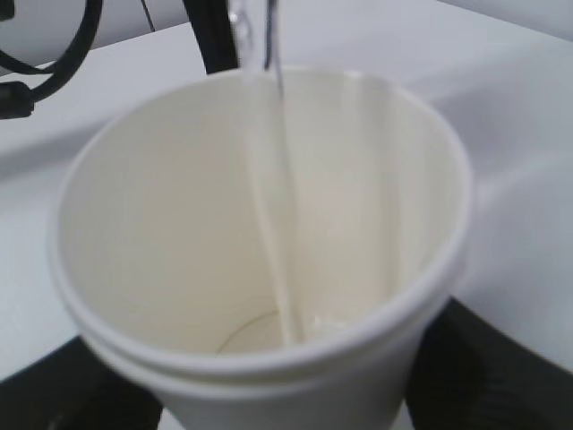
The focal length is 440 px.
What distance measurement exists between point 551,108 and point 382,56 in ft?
0.577

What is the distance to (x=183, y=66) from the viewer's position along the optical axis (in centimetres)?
51.7

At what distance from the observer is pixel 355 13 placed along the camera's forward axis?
57.2 centimetres

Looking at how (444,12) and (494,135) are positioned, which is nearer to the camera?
(494,135)

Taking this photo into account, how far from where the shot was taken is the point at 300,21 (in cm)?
58.4

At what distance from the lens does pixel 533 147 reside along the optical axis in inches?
11.08

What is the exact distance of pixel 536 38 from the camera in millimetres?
411

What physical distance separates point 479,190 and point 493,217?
0.025 m

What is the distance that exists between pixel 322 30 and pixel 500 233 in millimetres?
387

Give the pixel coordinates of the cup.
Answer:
[269, 234]

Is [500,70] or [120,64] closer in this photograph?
[500,70]

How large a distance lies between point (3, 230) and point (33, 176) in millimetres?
70

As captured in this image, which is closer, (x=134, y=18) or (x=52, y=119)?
(x=52, y=119)

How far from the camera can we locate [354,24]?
1.759 ft

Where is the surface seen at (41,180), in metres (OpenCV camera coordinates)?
(-0.197, -0.015, 0.354)

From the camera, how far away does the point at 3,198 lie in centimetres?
34.2

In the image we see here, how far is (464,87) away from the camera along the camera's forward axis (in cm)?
36.1

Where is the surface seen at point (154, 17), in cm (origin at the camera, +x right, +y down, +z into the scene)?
(-21.4, -28.9, 70.6)
